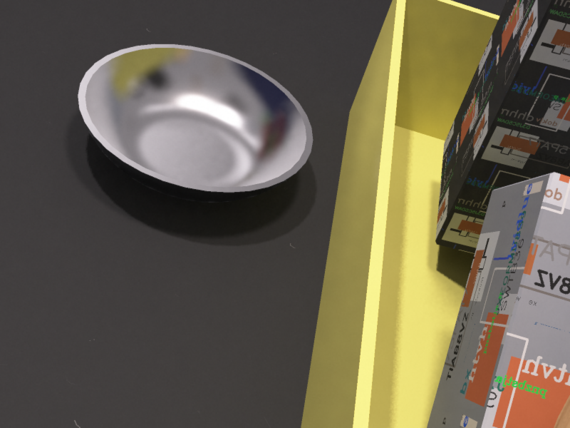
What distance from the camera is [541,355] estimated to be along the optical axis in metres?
0.293

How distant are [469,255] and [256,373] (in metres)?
0.128

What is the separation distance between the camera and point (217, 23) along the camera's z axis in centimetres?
53.8

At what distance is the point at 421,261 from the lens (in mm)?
430

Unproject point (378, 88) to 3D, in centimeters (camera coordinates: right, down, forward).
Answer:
(3.9, -5.3, 41.8)

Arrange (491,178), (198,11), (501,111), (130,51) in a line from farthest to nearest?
(198,11), (130,51), (491,178), (501,111)

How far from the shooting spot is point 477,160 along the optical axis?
0.380 meters

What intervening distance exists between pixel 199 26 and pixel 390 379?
241 millimetres

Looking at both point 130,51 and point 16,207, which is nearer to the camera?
point 16,207

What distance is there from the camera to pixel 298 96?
50.6cm

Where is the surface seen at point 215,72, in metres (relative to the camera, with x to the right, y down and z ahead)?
(-0.033, -0.067, 0.467)

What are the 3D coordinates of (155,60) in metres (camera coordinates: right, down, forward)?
(-0.060, -0.071, 0.458)

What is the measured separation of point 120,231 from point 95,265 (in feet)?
0.075

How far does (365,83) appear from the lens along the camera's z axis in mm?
473

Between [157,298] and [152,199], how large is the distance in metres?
0.057

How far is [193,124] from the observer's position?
458 millimetres

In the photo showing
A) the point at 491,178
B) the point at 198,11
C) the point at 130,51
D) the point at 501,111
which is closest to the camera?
the point at 501,111

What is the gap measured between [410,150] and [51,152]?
6.93 inches

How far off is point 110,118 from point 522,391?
0.226 m

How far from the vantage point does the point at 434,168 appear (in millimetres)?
485

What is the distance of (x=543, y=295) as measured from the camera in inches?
11.56

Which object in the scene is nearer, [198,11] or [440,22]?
[440,22]

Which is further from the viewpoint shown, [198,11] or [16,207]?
[198,11]
